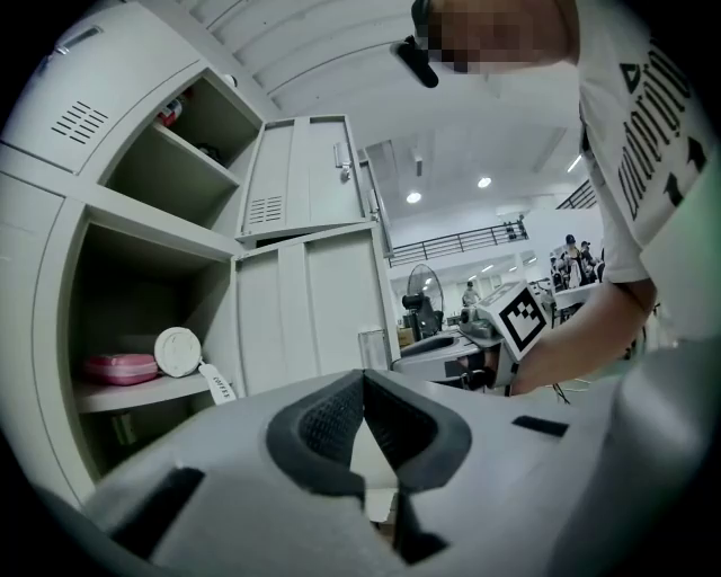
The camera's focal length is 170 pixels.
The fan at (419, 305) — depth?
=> 1711 mm.
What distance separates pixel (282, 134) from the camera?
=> 359 mm.
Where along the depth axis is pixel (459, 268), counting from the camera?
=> 6023 mm.
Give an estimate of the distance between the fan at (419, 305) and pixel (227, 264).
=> 1695 mm.
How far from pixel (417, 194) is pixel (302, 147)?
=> 5931 mm.
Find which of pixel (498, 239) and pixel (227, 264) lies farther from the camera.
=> Pixel (498, 239).
